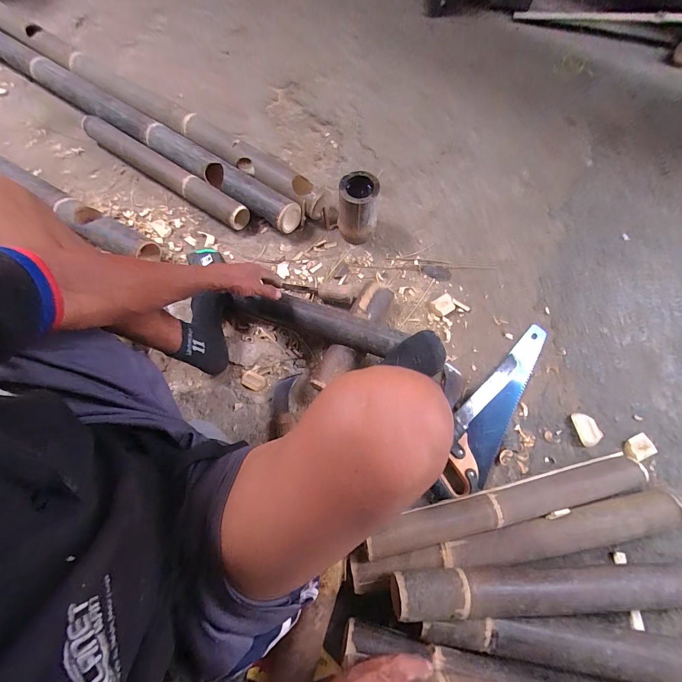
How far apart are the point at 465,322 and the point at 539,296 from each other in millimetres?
197

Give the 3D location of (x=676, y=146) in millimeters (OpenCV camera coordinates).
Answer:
(937, -544, 889)

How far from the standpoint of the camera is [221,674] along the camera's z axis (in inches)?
11.85

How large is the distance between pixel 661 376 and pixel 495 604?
635 millimetres

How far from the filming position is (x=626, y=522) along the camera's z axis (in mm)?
563

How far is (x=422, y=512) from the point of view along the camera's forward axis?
1.830 ft

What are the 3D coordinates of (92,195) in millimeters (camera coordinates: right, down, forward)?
(-705, -414, 905)

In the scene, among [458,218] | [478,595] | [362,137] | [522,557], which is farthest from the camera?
[362,137]

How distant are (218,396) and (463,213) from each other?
76.4 centimetres

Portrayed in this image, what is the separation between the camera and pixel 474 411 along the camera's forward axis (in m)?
0.67

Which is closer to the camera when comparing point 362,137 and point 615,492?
point 615,492

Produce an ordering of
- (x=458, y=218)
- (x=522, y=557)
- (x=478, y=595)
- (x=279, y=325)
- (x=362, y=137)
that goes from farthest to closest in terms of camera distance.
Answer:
1. (x=362, y=137)
2. (x=458, y=218)
3. (x=279, y=325)
4. (x=522, y=557)
5. (x=478, y=595)

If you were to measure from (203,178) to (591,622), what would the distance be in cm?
123.0

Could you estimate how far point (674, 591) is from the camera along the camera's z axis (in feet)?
1.68

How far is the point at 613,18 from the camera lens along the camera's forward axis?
1.09 metres

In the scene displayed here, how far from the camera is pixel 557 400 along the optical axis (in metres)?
0.70

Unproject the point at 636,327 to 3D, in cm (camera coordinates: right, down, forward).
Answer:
(70.9, -3.2, 76.4)

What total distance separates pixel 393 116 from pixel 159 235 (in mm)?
713

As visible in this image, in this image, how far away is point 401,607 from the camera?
0.46 meters

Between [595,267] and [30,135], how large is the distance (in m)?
1.65

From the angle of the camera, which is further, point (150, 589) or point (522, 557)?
point (522, 557)

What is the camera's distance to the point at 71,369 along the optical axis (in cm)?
38.3

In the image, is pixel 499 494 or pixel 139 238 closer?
pixel 499 494
